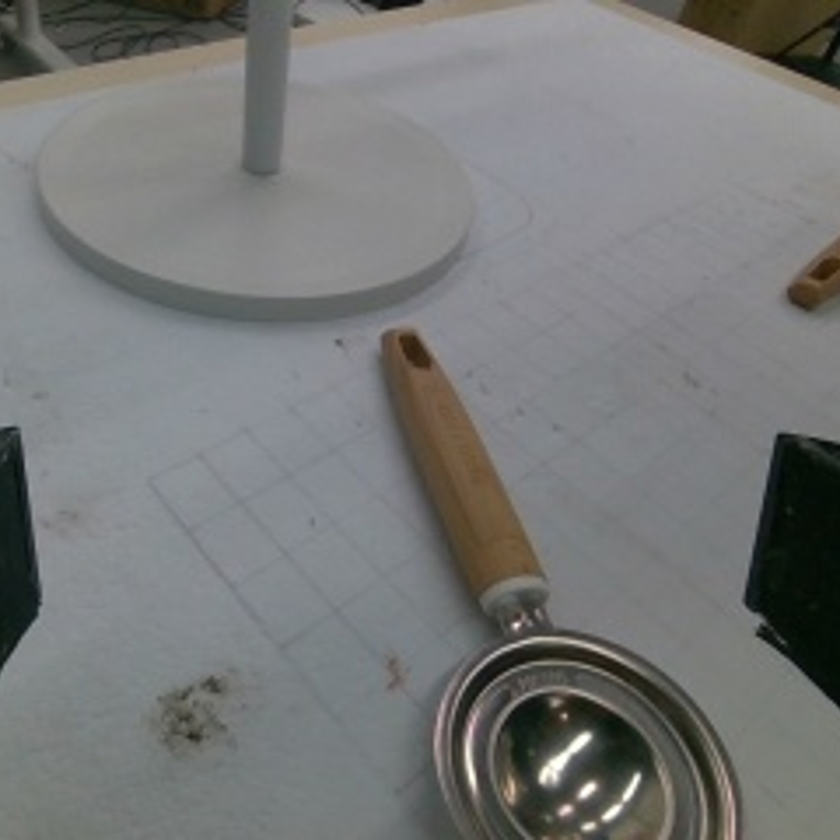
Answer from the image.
The wooden handle at (467, 491) measures 2.0 cm across.
Ranking the scoop at (579, 754) and the wooden handle at (467, 491) by depth, the farther comes out as the wooden handle.
Going straight from the scoop at (579, 754) to the wooden handle at (467, 491) covers 7.8 cm.
